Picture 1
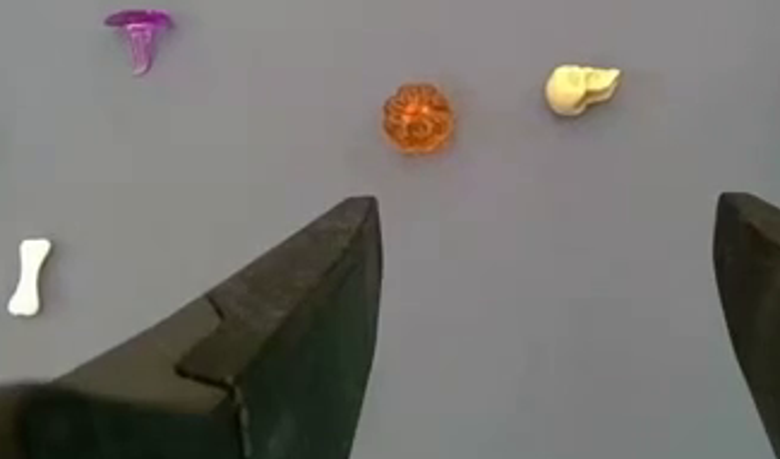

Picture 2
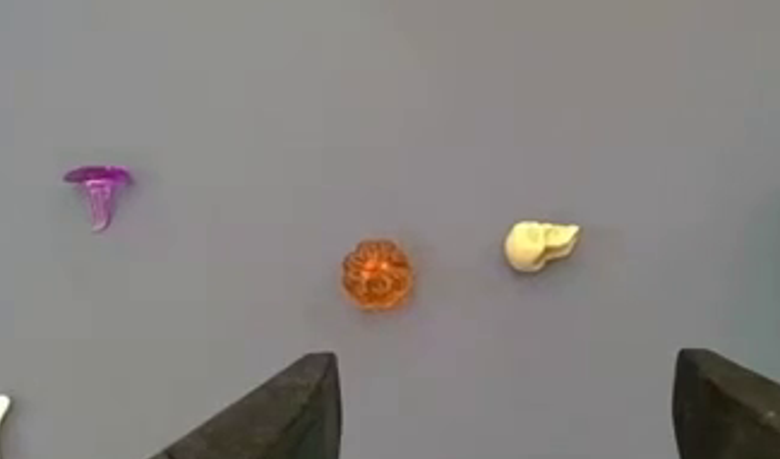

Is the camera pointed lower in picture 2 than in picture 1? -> no
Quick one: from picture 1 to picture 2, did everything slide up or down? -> down
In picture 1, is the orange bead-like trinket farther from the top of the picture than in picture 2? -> no
